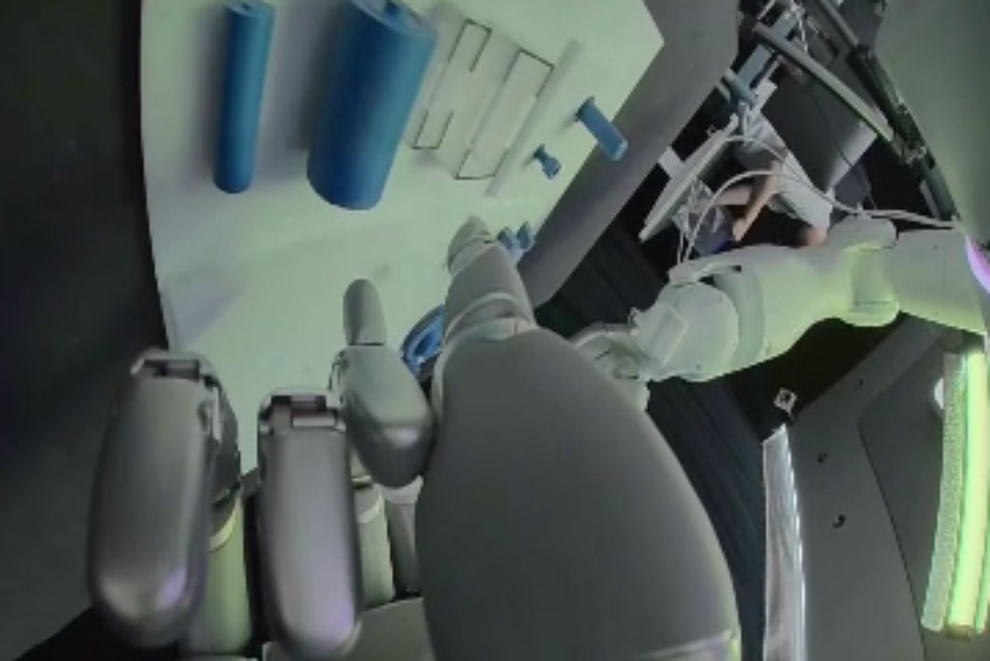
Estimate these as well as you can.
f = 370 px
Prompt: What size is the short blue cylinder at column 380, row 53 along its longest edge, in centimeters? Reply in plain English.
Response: In the real world, the longest dimension of the short blue cylinder at column 380, row 53 is about 6.3 centimetres.

